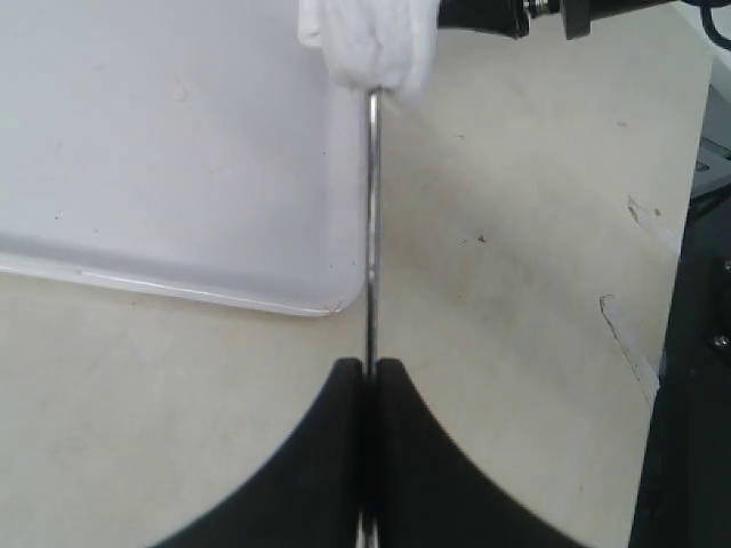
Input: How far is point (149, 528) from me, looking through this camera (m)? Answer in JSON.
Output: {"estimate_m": 0.195}
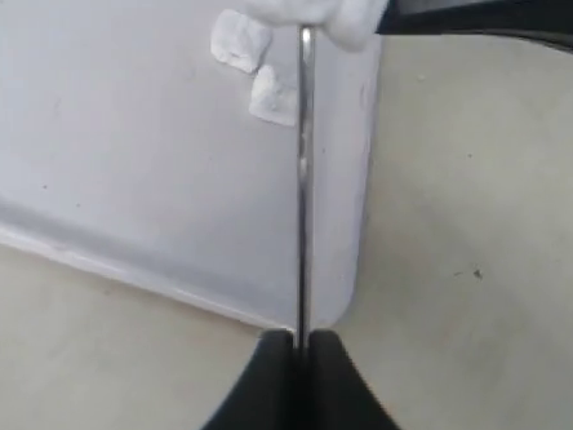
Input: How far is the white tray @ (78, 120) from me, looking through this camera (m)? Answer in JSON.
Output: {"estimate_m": 0.246}
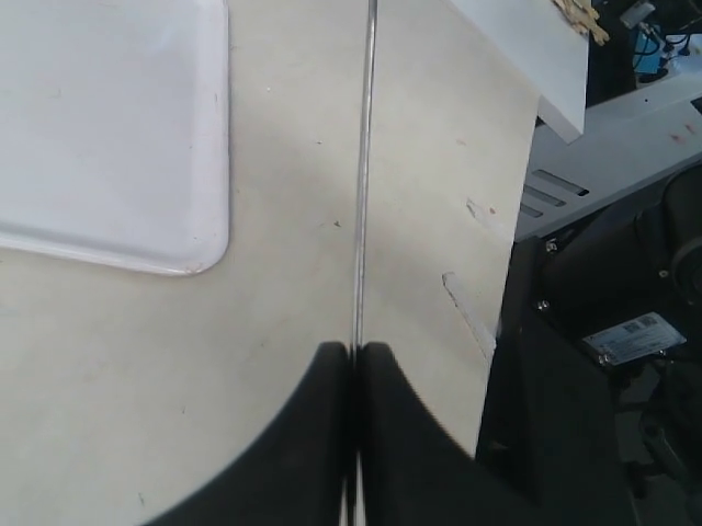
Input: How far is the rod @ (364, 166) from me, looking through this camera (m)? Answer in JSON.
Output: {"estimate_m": 0.423}
